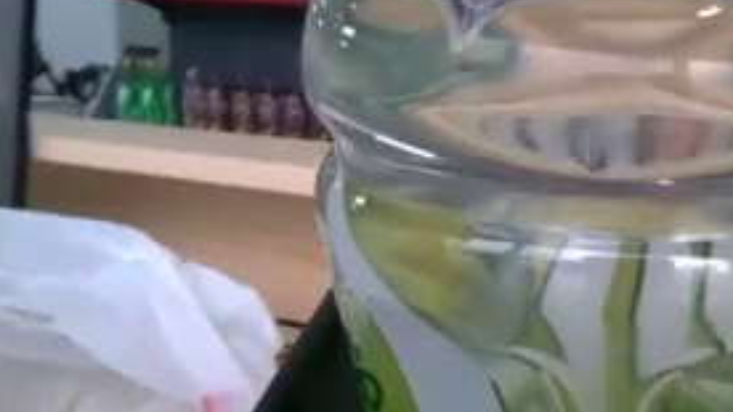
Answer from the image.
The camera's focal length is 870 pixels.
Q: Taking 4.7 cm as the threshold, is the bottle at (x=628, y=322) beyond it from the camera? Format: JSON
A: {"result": true}
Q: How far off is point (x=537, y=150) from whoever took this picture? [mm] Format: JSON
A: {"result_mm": 79}
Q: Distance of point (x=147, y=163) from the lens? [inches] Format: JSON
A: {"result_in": 26.2}
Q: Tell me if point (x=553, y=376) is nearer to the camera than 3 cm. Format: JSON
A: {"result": false}
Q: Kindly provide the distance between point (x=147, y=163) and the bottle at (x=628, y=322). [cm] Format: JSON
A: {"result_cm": 62.1}
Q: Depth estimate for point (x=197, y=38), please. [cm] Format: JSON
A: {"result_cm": 236.2}
